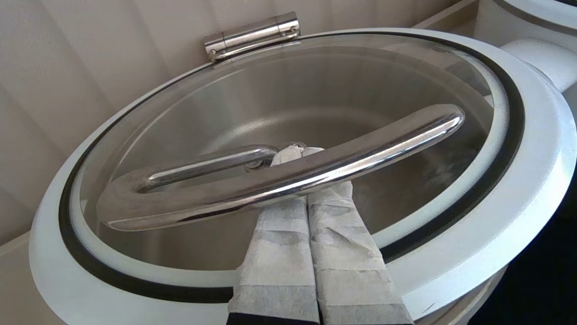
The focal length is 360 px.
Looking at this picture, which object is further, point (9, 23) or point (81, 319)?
point (9, 23)

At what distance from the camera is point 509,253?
0.438 feet

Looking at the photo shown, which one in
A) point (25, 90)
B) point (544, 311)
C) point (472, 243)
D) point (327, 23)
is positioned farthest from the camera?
point (327, 23)

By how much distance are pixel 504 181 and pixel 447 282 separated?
55 mm

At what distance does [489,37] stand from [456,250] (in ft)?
1.156

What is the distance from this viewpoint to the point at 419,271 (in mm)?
129

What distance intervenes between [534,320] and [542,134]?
21.2 cm

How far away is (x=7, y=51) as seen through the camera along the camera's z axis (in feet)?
1.145

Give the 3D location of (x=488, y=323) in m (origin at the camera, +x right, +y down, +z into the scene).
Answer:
(0.166, 0.133, 0.298)

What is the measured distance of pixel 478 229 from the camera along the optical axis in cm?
13.8

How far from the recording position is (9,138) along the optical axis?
0.380m

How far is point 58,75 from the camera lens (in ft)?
1.251

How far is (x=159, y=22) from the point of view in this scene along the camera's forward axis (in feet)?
1.339

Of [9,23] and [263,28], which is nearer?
[9,23]

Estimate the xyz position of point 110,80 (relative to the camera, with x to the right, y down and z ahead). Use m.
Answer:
(-0.206, -0.094, 0.410)

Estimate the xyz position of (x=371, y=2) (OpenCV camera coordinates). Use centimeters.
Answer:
(11.4, -22.2, 51.6)

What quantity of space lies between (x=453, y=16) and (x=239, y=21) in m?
0.307

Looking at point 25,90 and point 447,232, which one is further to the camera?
point 25,90

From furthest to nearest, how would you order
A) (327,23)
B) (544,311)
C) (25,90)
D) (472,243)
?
1. (327,23)
2. (25,90)
3. (544,311)
4. (472,243)

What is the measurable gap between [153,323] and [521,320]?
302 millimetres

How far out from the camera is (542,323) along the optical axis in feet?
0.969

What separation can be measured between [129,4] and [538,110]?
38.4cm

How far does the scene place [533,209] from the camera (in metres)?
0.140
